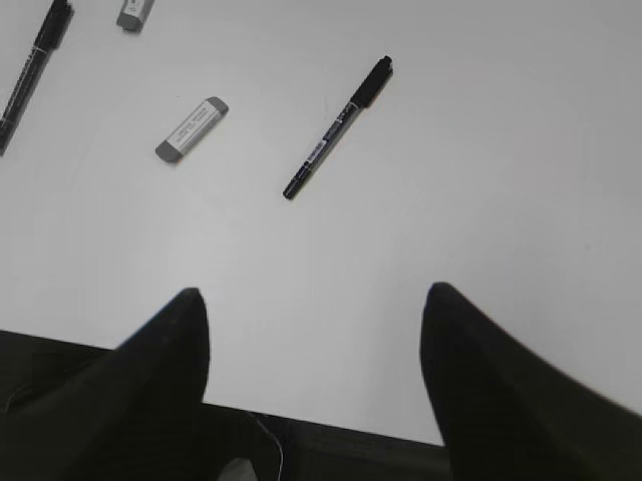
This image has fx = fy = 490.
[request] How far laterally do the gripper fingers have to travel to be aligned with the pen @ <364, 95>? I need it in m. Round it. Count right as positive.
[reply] 0.04
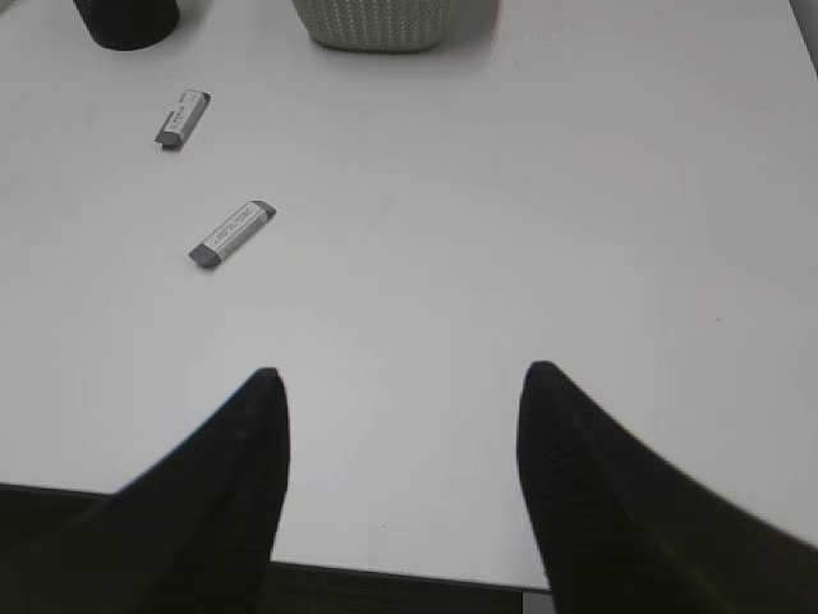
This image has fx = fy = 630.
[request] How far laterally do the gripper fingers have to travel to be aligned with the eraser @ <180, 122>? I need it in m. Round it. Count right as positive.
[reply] -0.16
